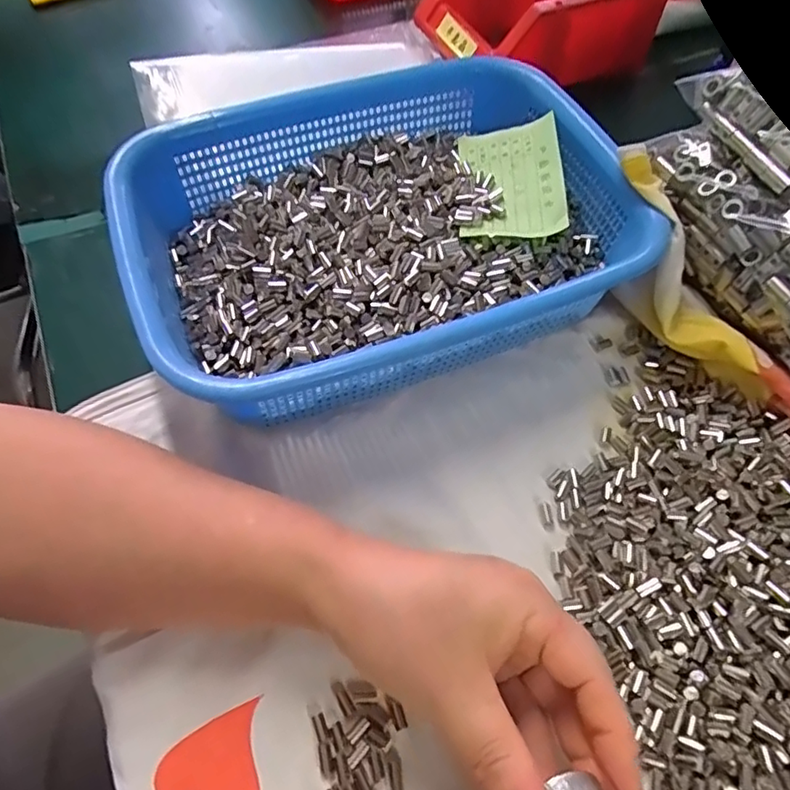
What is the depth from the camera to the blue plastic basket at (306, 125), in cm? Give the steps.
Edge pixels: (127, 303), (620, 164)
Actual size parallel to the image plane ≈ 30.8 cm
Size in pixels = √((620 - 127)² + (303 - 164)²) = 512 px
Focal length ≈ 570 px
Distance from the camera = focal length · actual size / size in pixels = 570 · 30.8 / 512 = 34.3 cm
